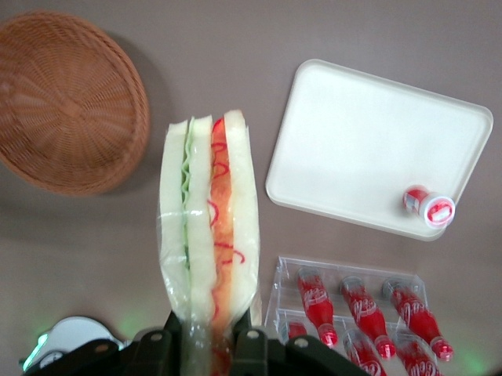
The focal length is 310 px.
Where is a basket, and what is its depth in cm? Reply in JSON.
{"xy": [67, 103], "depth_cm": 53.1}
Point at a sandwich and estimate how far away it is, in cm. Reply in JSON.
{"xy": [208, 227], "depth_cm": 13.8}
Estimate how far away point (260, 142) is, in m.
0.569
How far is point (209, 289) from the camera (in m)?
0.132
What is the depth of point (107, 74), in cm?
51.8
